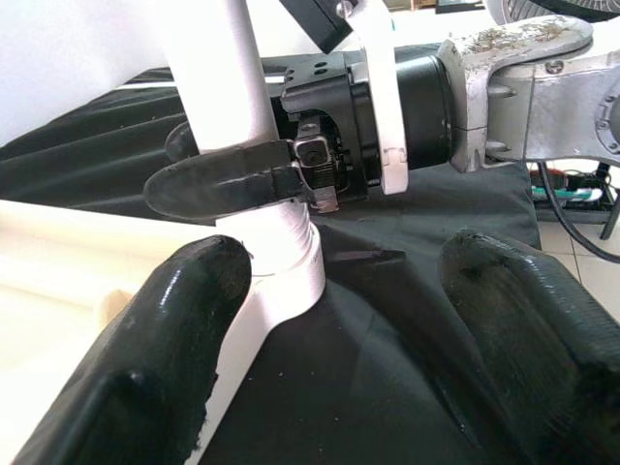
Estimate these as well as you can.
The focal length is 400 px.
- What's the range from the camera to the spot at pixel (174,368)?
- Approximately 2.4 in.
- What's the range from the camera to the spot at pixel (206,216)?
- Approximately 6.6 in.
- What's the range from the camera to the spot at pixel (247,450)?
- Approximately 8.0 in.
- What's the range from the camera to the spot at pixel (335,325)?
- Approximately 10.2 in.
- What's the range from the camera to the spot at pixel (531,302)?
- Approximately 2.6 in.
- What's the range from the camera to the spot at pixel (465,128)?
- Approximately 6.0 in.
